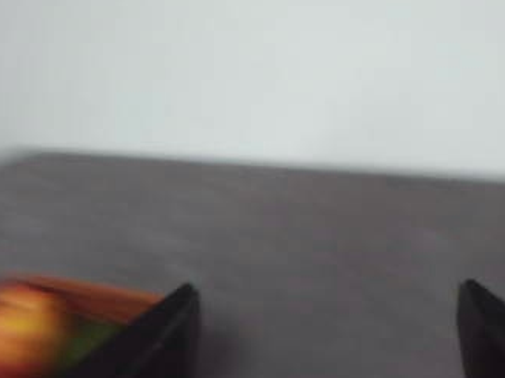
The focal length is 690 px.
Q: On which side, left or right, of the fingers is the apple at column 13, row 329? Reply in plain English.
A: For alignment with the apple at column 13, row 329, the direction of travel is left.
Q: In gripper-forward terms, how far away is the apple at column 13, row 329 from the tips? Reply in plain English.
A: Along where the gripper points, the separation between its tips and the apple at column 13, row 329 is 0.297 m.
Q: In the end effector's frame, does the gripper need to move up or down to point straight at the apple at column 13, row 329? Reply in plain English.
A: In the end effector's frame, pointing straight at the apple at column 13, row 329 requires the gripper to move down.
